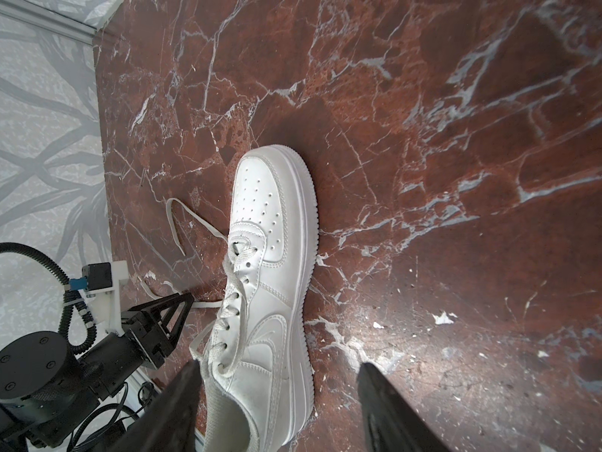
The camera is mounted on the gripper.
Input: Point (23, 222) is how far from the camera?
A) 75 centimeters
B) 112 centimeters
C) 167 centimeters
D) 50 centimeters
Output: D
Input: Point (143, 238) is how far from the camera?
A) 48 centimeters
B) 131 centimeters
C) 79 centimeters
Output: A
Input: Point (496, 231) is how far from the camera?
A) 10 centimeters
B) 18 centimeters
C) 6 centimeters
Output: B
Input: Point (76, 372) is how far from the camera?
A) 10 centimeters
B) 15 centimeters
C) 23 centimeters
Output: C
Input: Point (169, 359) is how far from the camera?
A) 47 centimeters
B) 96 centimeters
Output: A
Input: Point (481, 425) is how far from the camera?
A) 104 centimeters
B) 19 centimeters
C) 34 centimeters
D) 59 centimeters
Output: B
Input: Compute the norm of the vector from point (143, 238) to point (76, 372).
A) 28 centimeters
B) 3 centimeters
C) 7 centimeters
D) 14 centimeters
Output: A
